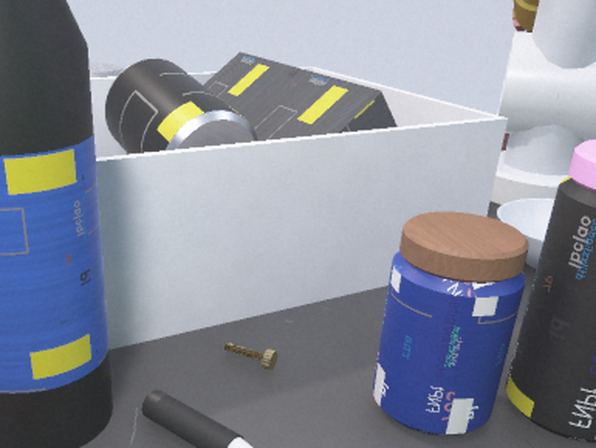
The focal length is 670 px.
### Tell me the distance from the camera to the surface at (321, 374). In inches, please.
Roughly 15.6 in

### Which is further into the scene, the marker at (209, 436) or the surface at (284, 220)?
The surface at (284, 220)

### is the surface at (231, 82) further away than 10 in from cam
Yes

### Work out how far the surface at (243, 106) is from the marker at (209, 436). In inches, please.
Roughly 12.8 in

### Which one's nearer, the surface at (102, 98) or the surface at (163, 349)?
The surface at (163, 349)

